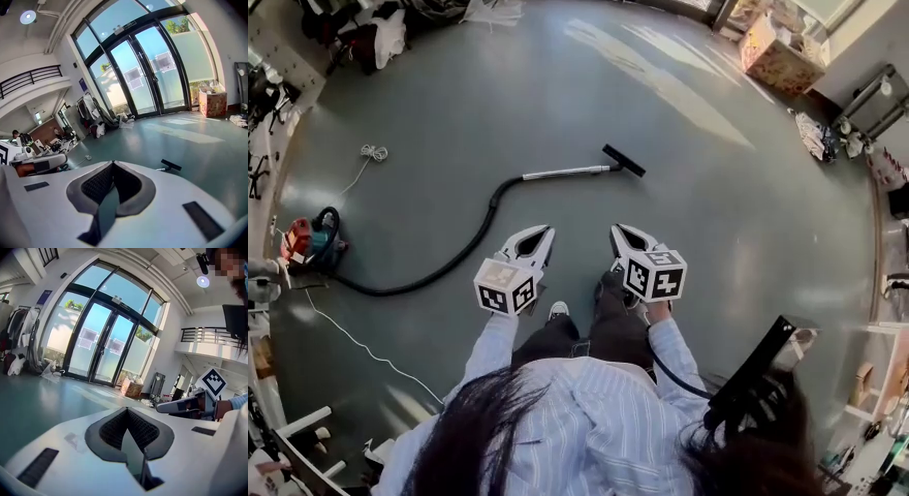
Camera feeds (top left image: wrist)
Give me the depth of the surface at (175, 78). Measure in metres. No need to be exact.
1.43 m.
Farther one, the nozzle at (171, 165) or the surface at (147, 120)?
The surface at (147, 120).
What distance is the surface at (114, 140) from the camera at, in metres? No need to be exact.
1.81 m.
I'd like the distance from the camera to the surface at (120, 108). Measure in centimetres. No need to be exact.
252 cm.
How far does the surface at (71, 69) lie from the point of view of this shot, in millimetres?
1951 mm.
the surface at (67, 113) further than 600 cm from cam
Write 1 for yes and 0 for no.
0
